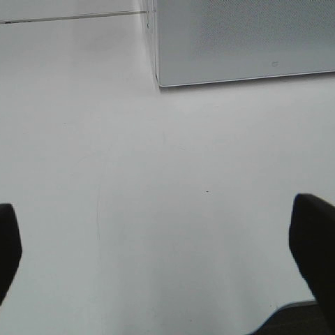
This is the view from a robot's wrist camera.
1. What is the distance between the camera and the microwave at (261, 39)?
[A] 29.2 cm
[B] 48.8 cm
[B]
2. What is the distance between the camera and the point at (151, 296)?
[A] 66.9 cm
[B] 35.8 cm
[B]
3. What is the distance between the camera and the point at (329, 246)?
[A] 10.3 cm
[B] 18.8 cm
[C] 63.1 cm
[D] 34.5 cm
[A]
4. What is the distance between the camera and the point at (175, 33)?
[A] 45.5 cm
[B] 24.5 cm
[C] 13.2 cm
[A]
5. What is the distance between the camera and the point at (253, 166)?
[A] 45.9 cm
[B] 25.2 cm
[A]
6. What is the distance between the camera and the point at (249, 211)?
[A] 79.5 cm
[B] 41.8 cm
[B]
